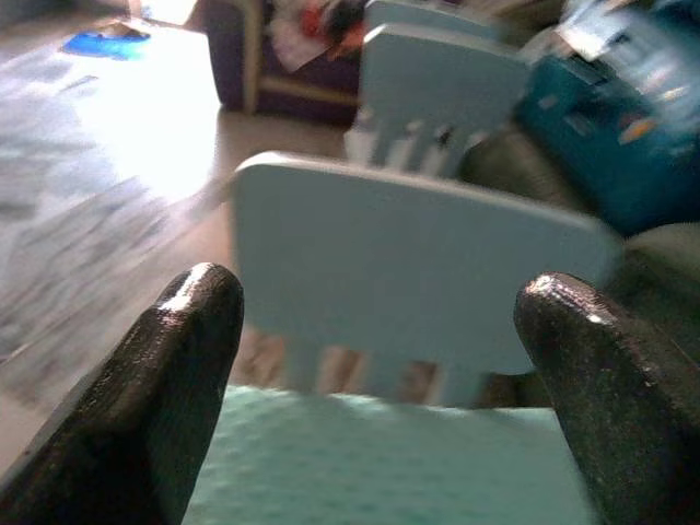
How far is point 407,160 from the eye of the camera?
3.631 ft

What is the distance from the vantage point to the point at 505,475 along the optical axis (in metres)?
0.411

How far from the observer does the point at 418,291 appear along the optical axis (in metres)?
0.449

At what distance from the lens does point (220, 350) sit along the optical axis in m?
0.089

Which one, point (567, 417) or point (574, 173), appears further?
point (574, 173)

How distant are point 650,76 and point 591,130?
0.432ft

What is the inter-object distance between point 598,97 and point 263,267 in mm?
808

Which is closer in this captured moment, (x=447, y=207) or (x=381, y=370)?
(x=447, y=207)

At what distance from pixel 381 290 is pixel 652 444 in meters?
0.386

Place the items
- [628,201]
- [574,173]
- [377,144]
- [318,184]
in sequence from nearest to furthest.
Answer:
[318,184]
[628,201]
[574,173]
[377,144]

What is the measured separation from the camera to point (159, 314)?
7.6cm

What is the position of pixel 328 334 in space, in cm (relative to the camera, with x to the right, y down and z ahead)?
(-3.0, 7.8, 47.4)

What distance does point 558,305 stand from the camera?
9.0 cm

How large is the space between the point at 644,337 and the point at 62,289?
120.8cm

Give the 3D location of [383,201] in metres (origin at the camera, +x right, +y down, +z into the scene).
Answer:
(0.024, -0.054, 0.406)

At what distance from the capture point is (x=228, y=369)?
0.097 meters

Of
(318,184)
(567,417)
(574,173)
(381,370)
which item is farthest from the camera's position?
(574,173)

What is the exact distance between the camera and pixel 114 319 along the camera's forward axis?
3.269 feet

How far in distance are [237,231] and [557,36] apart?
42.73 inches

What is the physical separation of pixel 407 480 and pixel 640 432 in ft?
1.182

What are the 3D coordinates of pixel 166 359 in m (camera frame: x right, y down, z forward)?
(-0.029, 0.015, 0.067)

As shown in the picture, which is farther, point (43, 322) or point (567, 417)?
point (43, 322)

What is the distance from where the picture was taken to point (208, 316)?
0.082 m
